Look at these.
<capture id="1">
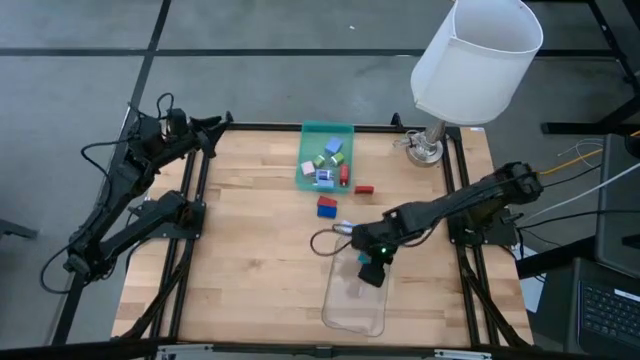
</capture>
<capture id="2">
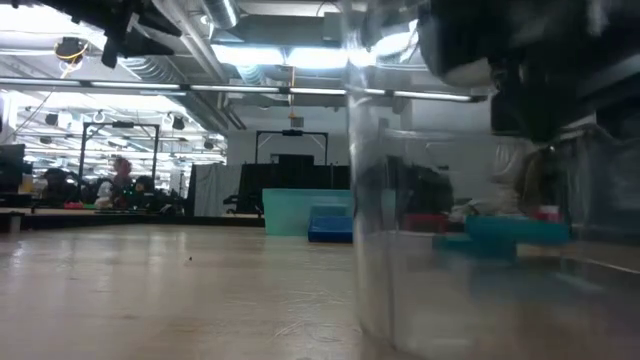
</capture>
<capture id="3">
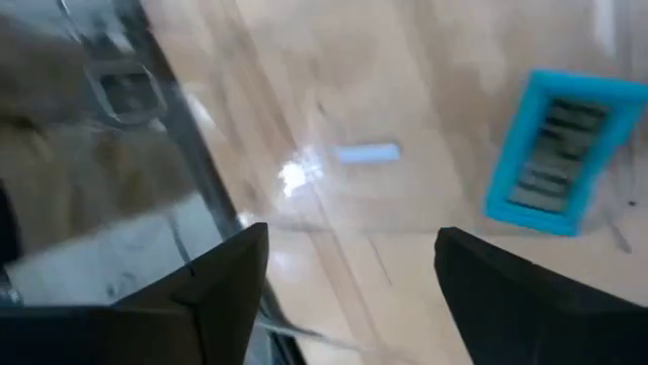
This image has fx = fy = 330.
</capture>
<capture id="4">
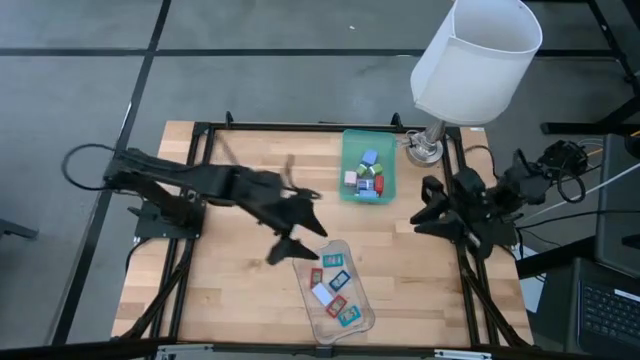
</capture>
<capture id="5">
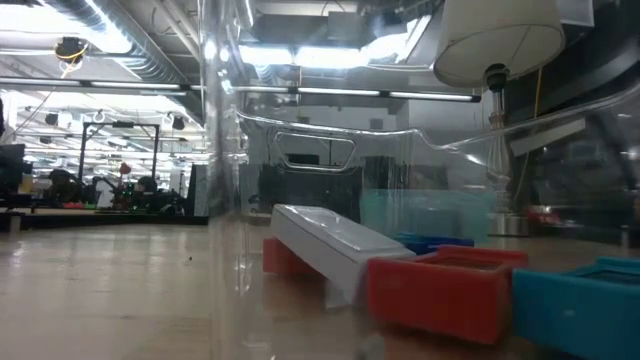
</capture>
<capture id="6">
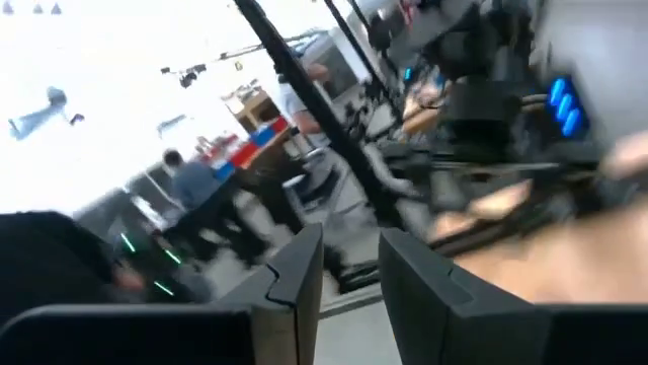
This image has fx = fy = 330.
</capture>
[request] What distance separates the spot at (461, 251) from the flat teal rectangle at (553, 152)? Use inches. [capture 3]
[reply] 3.6 in.
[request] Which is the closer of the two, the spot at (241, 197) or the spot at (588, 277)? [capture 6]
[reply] The spot at (588, 277).
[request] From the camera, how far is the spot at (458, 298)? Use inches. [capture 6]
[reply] 2.4 in.
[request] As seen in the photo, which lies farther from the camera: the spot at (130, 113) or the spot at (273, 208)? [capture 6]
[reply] The spot at (130, 113).
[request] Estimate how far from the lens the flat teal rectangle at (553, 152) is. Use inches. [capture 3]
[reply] 5.6 in.
